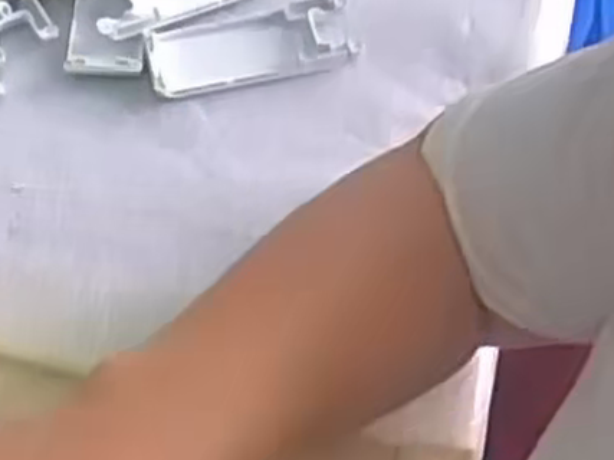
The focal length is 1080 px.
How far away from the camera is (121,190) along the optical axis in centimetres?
50.1

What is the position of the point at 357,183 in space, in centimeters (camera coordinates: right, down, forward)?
(1.8, -1.7, 40.4)

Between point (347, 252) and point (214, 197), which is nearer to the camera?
point (347, 252)

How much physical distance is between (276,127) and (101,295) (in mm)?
119

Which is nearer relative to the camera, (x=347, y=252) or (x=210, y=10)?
(x=347, y=252)

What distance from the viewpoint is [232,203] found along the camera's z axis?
0.500 metres

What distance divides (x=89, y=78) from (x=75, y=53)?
14 mm

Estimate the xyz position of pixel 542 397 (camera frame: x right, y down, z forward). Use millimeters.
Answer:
(114, 81, 545)

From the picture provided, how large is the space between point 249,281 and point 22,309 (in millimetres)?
153

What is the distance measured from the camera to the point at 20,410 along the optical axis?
1.466ft

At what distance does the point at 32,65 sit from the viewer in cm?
52.6

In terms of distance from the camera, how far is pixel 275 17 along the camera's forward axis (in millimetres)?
546

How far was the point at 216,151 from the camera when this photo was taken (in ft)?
1.692

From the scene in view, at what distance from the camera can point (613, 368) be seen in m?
0.309

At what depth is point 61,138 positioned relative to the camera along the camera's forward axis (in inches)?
20.19

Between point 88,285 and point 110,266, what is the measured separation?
13mm

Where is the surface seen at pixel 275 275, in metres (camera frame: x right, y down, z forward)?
(-0.011, 0.015, 0.359)

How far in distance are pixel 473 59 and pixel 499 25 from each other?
0.072 ft

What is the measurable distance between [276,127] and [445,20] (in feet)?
0.339

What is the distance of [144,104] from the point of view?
524mm
